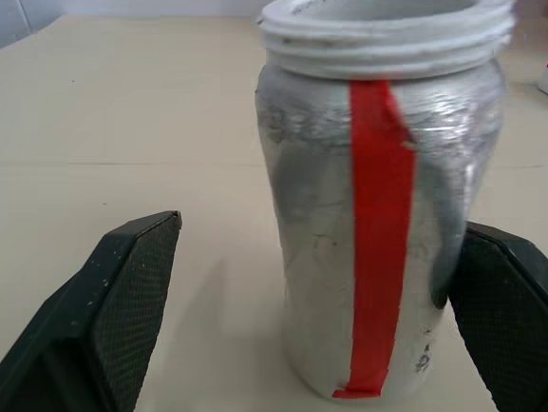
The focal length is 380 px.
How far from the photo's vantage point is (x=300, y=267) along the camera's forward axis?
8.8 centimetres

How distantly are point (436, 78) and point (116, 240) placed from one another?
0.064m

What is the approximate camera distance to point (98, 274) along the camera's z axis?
65mm

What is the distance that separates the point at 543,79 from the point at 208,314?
370 millimetres

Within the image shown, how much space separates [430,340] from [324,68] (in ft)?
0.255

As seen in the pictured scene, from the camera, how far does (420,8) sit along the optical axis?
82 mm

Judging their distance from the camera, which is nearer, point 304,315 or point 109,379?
point 109,379

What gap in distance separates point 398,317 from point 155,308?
5.5cm

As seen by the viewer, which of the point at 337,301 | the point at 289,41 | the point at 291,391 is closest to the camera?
the point at 289,41

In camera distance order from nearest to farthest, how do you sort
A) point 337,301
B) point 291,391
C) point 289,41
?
point 289,41, point 337,301, point 291,391

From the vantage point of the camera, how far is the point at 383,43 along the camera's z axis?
57 millimetres

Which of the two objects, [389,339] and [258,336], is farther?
[258,336]

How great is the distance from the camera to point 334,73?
0.061 meters

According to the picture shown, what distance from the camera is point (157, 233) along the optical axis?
84 mm

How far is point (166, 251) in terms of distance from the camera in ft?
0.295

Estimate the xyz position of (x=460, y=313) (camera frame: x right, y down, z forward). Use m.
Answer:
(0.041, 0.024, 0.082)

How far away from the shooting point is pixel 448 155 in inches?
2.41

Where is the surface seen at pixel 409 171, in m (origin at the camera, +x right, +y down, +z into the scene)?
(0.024, -0.006, 0.064)

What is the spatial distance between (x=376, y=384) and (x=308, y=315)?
2.9 cm

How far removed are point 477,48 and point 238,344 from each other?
0.378 ft

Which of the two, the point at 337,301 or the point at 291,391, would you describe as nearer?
the point at 337,301

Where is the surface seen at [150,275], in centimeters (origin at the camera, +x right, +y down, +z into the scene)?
(-2.6, 1.4, 7.8)

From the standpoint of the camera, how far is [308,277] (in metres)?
0.088
